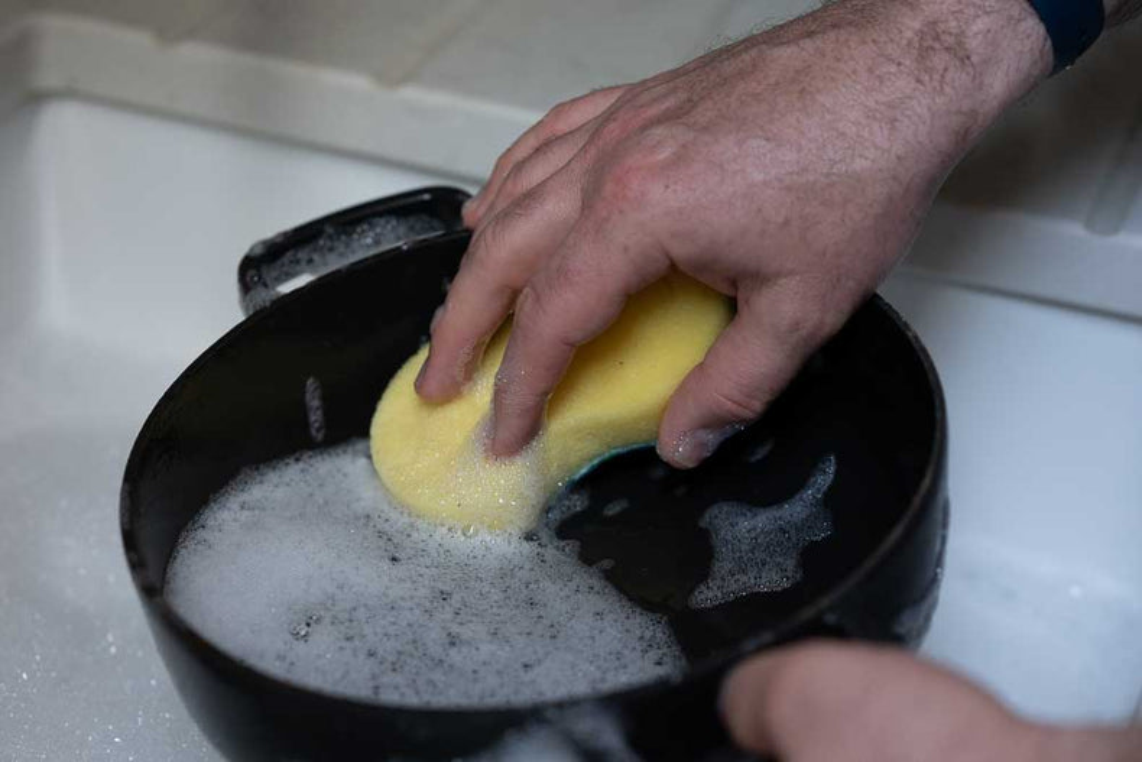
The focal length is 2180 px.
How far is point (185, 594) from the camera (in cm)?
58.3
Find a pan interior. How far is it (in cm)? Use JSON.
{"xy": [615, 501], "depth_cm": 66.1}
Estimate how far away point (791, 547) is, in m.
0.637
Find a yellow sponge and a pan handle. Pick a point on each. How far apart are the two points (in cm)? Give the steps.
Yellow sponge: pixel (573, 425), depth ≈ 62.5 cm
Pan handle: pixel (343, 240), depth ≈ 68.5 cm
Difference in the image plane ≈ 9.2 cm
Depth difference = 68.5 - 62.5 = 6.0 cm
Distance = sqrt(difference in the image plane^2 + depth difference^2) = sqrt(9.2^2 + 6.0^2) = 11.0 cm
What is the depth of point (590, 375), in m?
0.626
